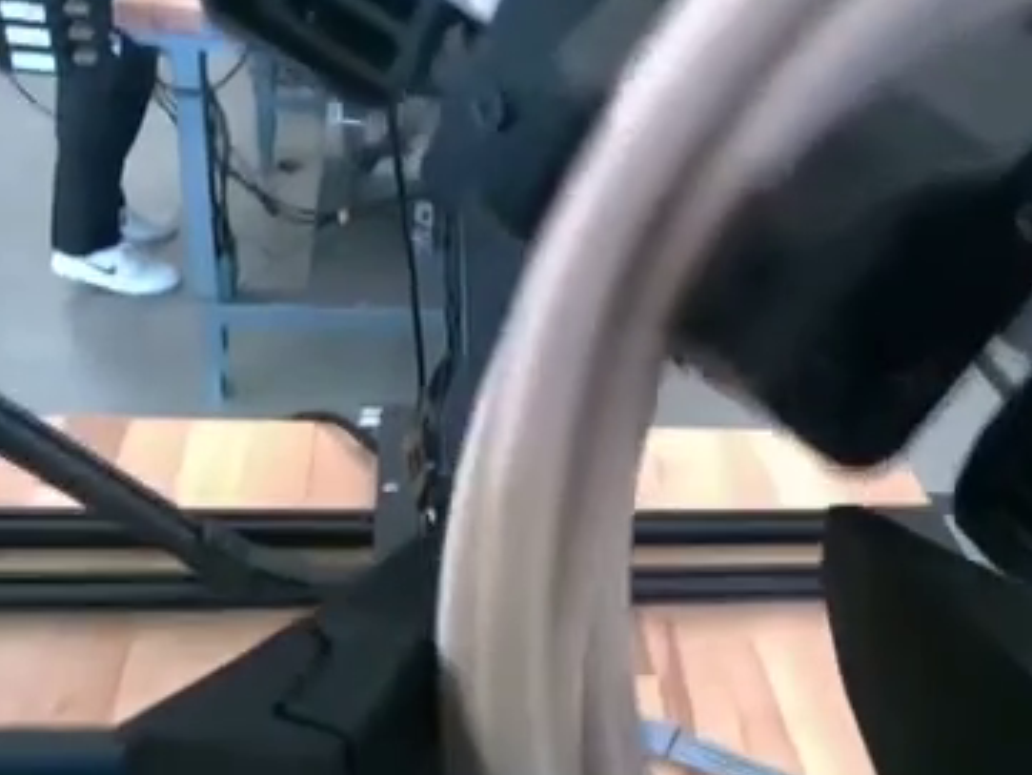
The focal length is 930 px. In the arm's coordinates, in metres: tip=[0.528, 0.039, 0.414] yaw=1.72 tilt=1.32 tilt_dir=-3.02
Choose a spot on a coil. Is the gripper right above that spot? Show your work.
Coil: at (530, 447)
Going straight down, the gripper lands at: (675, 543)
Offset right in the picture ~ -0.019 m
Offset up in the picture ~ -0.017 m (as if seen from straight overhead; perspective puts the point's pixel above the landing spot)
Picture right, in the arm's axes = (cos(yaw), sin(yaw)) = (cos(1.72), sin(1.72)) = (-0.149, 0.989)
Picture up, in the arm's axes = (-sin(yaw), cos(yaw)) = (-0.989, -0.149)
Move = offset right * picture right + offset up * picture up = -0.019 * (-0.149, 0.989) + (-0.017) * (-0.989, -0.149) = (0.020, -0.016) m
Target = tip + move = (0.528, 0.039) + (0.020, -0.016) = (0.548, 0.023) m
Length of the move = sqrt(0.020**2 + (-0.016)**2) = 0.026 m
Lined up (within 0.02 m)? 0.026 >= 0.02, so no
